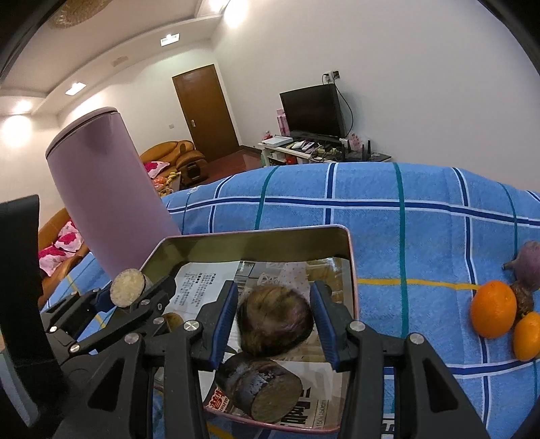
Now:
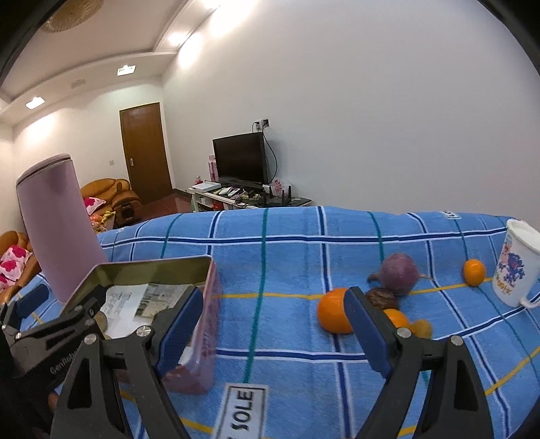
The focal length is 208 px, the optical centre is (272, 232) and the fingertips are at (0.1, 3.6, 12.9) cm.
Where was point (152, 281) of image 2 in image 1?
[244, 258]
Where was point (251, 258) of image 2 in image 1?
[386, 228]
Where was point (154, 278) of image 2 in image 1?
[247, 253]
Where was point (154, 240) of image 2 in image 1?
[243, 201]
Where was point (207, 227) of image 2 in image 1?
[320, 183]
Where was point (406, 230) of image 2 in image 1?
[532, 213]
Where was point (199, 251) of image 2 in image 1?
[312, 216]
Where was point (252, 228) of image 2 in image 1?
[383, 187]
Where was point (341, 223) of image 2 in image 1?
[481, 193]
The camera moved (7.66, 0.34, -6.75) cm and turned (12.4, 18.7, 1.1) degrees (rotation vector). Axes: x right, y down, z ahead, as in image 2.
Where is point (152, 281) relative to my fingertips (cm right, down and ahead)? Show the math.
Same point in image 1: (244, 258)
Lens distortion: too large to triangulate
Estimated depth ≈ 25.4 cm
Right of the camera ≈ -17.1 cm
Down from the camera ≈ 7.0 cm
From the fingertips = (right, down, depth) - fingertips = (-17.1, 7.0, 25.4) - (0.1, 3.6, 12.9) = (-17.2, 3.4, 12.5) cm
Is that point where the fingertips would close? no
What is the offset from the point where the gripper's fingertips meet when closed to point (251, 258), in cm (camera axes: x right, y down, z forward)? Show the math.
Same point in image 1: (386, 228)
Lens distortion: too large to triangulate
Estimated depth ≈ 27.3 cm
Right of the camera = (x - centre x) * depth / focal length = (251 - 272) * 27.3 / 208 = -2.8 cm
Down from the camera = (y - centre y) * depth / focal length = (258 - 232) * 27.3 / 208 = 3.4 cm
From the fingertips = (right, down, depth) - fingertips = (-2.8, 3.4, 27.3) - (0.1, 3.6, 12.9) = (-2.9, -0.2, 14.4) cm
Is that point where the fingertips would close? no
